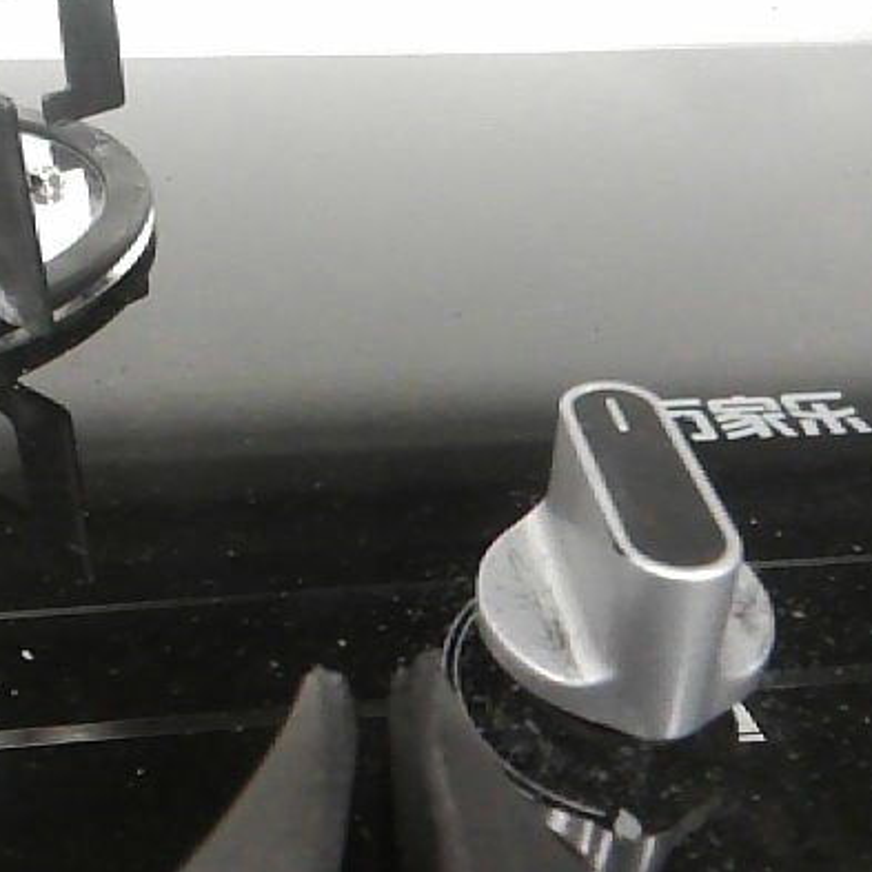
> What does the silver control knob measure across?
~0.039 meters
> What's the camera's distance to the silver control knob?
~0.140 meters
